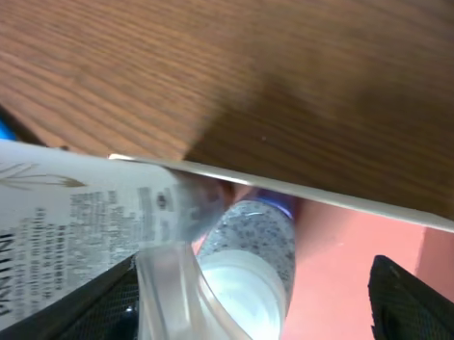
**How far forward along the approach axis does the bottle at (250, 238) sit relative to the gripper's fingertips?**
1.8 in

